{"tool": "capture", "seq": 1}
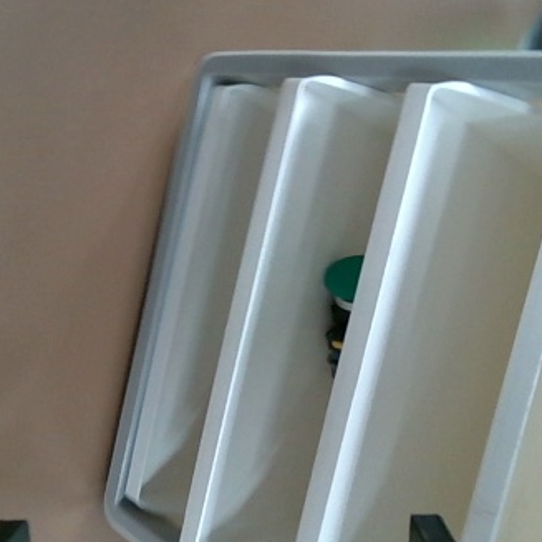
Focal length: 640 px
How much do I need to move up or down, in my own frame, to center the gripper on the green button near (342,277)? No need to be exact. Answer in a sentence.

The TCP, moving up or down in the tool frame to center on the green button near (342,277), needs to go 5 cm up.

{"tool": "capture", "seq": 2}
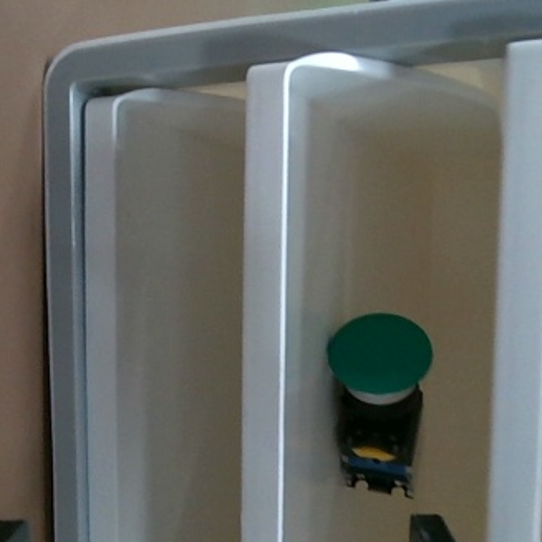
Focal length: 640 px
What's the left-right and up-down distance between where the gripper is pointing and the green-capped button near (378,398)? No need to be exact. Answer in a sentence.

You point straight at the green-capped button near (378,398) after moving 5 cm right and 2 cm up.

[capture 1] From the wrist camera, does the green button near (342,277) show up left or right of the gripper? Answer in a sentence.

Aligning the TCP with the green button near (342,277) requires a shift to the right.

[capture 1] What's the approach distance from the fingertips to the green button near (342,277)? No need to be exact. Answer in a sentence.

The forward distance from the fingertips along the approach axis to the green button near (342,277) is 20 cm.

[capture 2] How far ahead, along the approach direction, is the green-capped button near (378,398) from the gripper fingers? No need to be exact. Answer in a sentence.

Moving straight along its axis, the tool tip reaches the level of the green-capped button near (378,398) after 7 cm.

